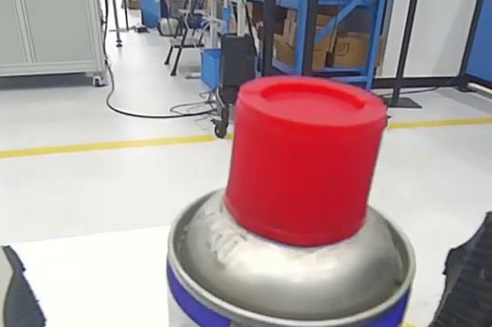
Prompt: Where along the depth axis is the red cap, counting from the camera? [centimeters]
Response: 8.9 cm

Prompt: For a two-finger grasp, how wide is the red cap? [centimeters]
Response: 3.2 cm

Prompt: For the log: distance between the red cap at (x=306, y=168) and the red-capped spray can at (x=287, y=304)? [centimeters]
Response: 2.9 cm

